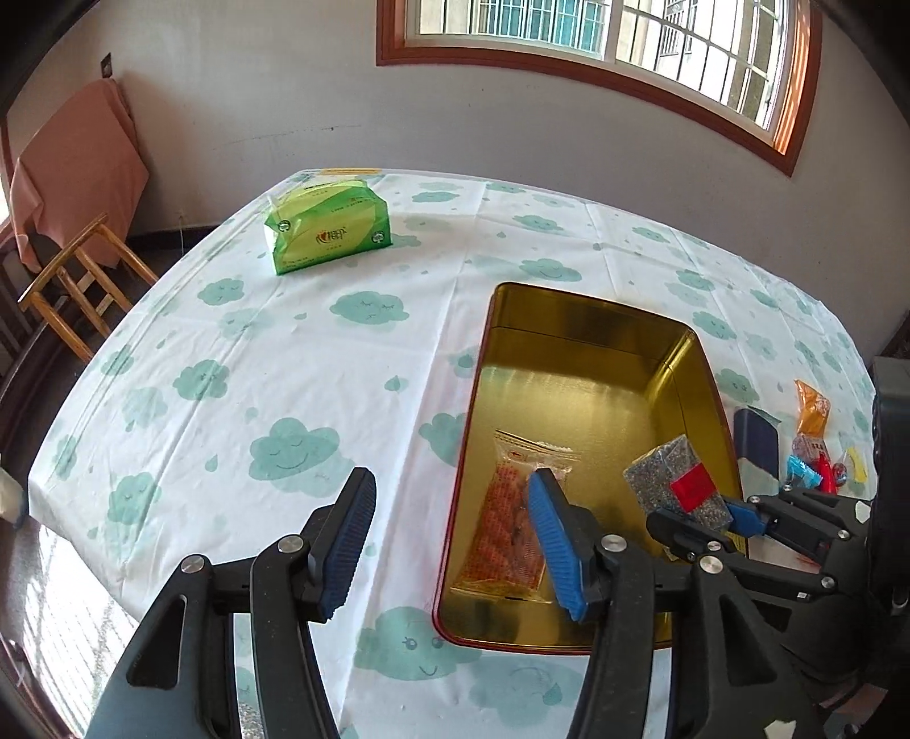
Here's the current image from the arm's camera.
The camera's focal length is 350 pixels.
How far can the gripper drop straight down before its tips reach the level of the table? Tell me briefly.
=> I'd estimate 7.9 centimeters.
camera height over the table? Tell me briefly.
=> The camera is at 20.4 centimeters.
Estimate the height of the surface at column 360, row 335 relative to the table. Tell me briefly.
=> It's 0.0 centimeters up.
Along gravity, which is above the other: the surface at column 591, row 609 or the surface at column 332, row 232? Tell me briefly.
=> It's the surface at column 591, row 609.
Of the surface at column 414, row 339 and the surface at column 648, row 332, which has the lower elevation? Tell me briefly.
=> The surface at column 414, row 339 is lower.
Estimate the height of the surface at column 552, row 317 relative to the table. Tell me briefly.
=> It's 2.7 centimeters up.
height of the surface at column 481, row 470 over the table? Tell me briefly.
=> Its height is 1.5 centimeters.
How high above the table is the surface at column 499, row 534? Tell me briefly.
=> It's 1.7 centimeters up.
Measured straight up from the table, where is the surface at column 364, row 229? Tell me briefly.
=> It's 3.1 centimeters up.
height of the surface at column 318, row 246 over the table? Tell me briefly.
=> Its height is 2.4 centimeters.
